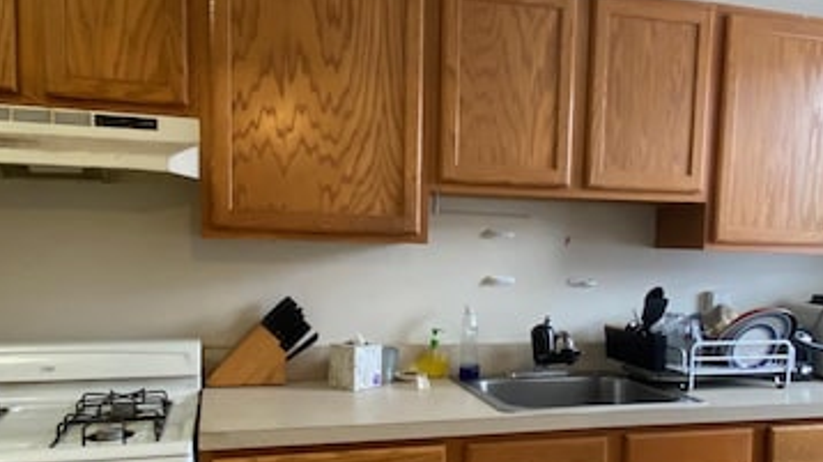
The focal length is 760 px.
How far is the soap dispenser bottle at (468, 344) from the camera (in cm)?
260.2
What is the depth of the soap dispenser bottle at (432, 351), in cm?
253.9
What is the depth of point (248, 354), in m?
2.297
